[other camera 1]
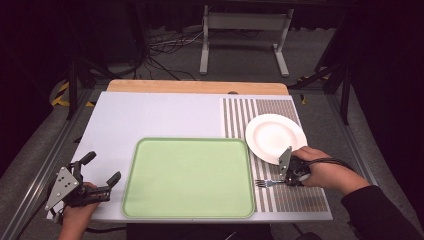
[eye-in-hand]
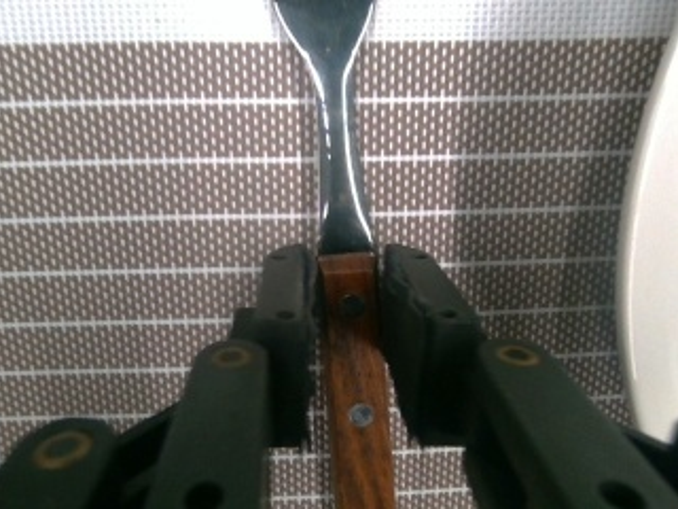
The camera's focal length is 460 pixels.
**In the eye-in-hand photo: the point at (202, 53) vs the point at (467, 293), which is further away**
the point at (467, 293)

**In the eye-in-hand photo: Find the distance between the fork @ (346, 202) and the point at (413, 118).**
1.0 in

